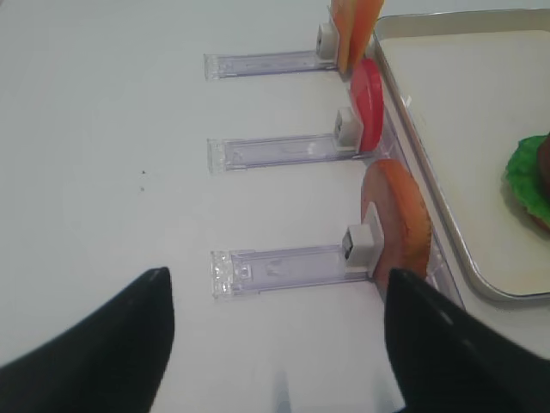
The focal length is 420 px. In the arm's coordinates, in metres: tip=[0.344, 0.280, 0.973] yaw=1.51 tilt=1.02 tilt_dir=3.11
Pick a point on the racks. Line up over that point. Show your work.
Racks: at (284, 268)
Going straight down, the gripper lands at: (288, 410)
Offset right in the picture ≈ 0.000 m
Offset up in the picture ≈ 0.103 m
Picture right, in the arm's axes = (cos(yaw), sin(yaw)) = (cos(1.51), sin(1.51)) = (0.061, 0.998)
Picture up, in the arm's axes = (-sin(yaw), cos(yaw)) = (-0.998, 0.061)
Move = offset right × picture right + offset up × picture up = 0.000 × (0.061, 0.998) + 0.103 × (-0.998, 0.061) = (-0.103, 0.006) m
Goal = tip + move = (0.344, 0.280) + (-0.103, 0.006) = (0.241, 0.286) m
Distance to move = √((-0.103)² + 0.006²) = 0.103 m
Lined up before moving (within 0.02 m)? 0.103 ≥ 0.02, so no
